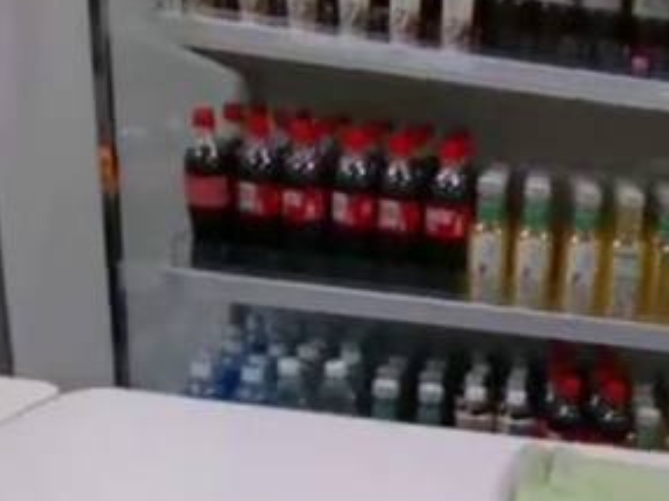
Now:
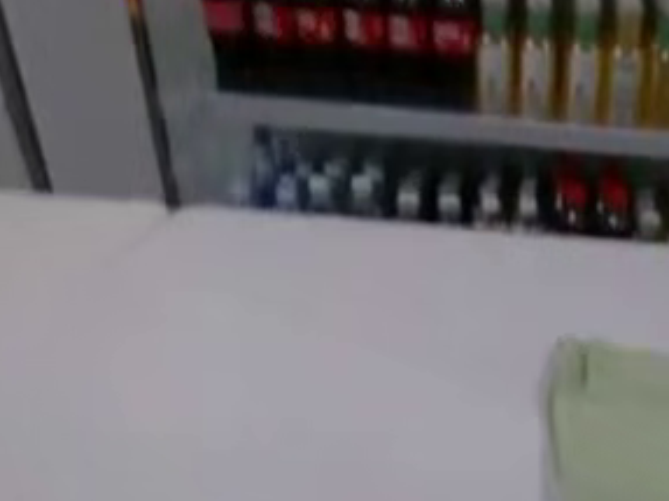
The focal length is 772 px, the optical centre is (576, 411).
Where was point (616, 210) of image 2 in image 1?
[612, 405]
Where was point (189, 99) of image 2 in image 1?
[159, 275]
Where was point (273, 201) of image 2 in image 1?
[237, 383]
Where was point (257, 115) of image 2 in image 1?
[231, 293]
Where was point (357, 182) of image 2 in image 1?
[332, 367]
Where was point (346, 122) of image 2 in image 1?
[324, 302]
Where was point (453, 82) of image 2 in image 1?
[443, 267]
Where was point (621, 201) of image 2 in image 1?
[618, 395]
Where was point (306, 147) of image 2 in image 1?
[281, 328]
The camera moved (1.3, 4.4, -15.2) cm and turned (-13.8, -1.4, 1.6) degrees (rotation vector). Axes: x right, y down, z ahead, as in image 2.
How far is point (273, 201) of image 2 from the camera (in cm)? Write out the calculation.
In image 1: (237, 383)
Lens distortion: small
With the camera's turn undone = (237, 383) rotated by (13.8, 1.4, -1.6) degrees = (244, 202)
Disparity in x = 244 - 273 = -29 px
Pixels from centre = 244 - 576 = -332 px
Depth = (focal length * move right - pixels from centre * move ahead) / disparity = (772 * 1.3 - (-332) * (-15.2)) / (-29) = (1003.6 - 5046.4) / (-29) = -4042.8 / (-29) = 139.4 cm
